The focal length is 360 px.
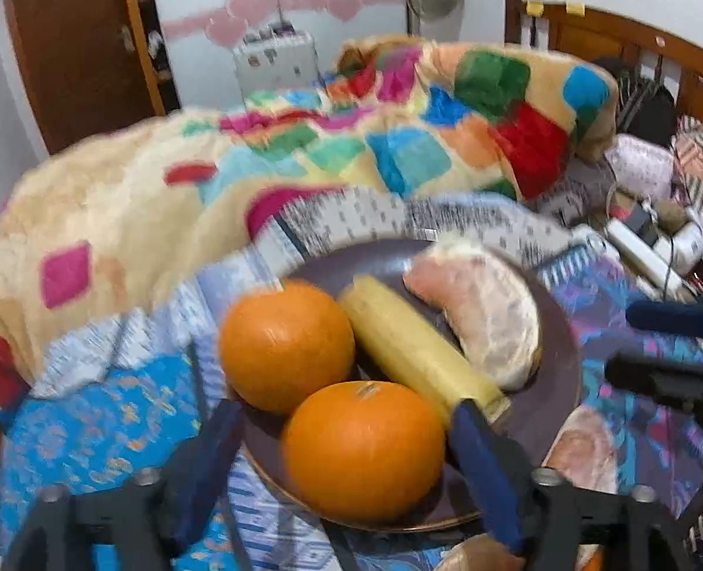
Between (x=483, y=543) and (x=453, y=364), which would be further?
(x=453, y=364)

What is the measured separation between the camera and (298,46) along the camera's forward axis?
1.318 meters

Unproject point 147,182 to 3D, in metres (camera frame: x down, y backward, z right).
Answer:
(-0.159, -0.459, -0.302)

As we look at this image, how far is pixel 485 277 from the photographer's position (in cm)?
20.2

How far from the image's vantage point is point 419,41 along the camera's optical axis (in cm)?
83.4

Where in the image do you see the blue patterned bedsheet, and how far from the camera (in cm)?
(96, 438), 17.4 cm

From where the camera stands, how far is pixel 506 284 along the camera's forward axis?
194 mm

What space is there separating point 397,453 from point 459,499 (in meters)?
0.046

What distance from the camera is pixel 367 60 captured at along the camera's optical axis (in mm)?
879

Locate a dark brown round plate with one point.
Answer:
[560, 379]

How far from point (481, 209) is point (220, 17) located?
1.854 m

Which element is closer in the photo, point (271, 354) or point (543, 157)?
point (271, 354)

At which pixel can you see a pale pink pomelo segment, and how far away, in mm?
(481,318), 190 mm

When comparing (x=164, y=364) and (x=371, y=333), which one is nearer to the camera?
(x=371, y=333)

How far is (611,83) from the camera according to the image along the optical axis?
0.429m

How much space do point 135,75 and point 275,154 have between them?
209.9cm

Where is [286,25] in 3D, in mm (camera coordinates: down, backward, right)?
(-1244, -1360, -299)

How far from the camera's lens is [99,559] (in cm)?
11.7

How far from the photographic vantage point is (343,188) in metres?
0.406

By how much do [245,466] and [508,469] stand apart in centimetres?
13.8
